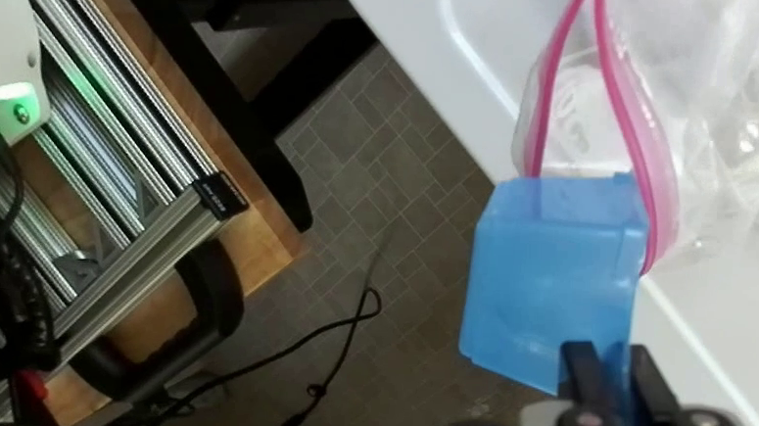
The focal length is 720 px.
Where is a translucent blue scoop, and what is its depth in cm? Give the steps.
Location: (564, 226)
Opposite edges: (471, 267), (635, 290)
Apparent span = √((635 - 471)² + (290 - 267)²) = 166 px
Actual span ≈ 4.2 cm
Distance = focal length × actual span / apparent span = 720 × 4.2 / 166 = 18.2 cm
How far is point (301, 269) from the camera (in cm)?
161.6
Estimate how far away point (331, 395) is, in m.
1.742
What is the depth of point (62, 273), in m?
0.664
